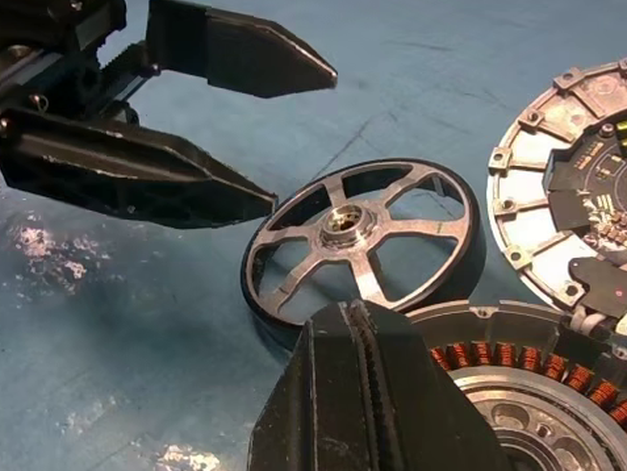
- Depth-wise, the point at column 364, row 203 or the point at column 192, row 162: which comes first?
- The point at column 192, row 162.
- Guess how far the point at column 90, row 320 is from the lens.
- 19.6 cm.
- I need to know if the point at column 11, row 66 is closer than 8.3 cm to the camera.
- No.
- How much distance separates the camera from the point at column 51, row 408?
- 16.8 cm.
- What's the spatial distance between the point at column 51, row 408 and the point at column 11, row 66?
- 11.0 cm.
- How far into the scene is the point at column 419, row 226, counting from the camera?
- 17.1 cm.
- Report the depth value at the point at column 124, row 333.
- 19.0 cm.
